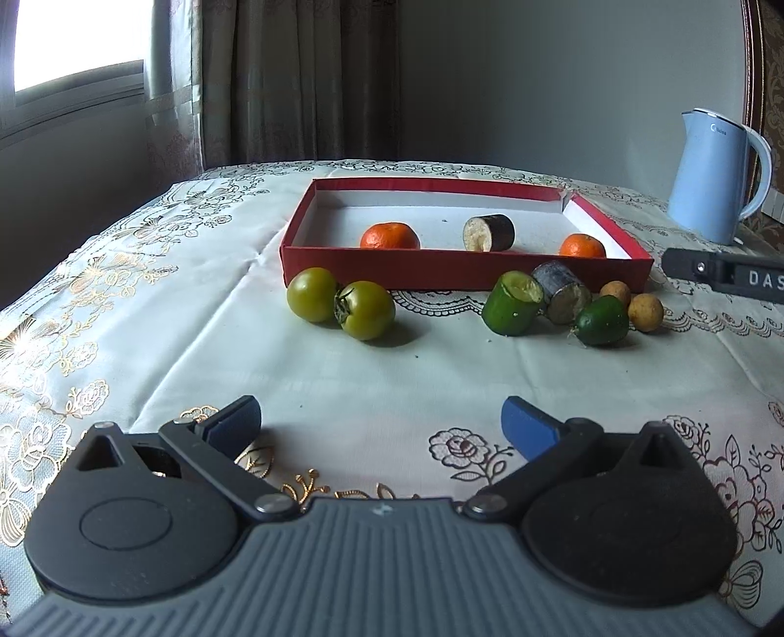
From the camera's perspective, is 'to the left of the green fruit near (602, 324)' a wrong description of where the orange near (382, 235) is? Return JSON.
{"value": "no"}
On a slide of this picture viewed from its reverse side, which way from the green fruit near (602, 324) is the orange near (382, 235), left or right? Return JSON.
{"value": "right"}
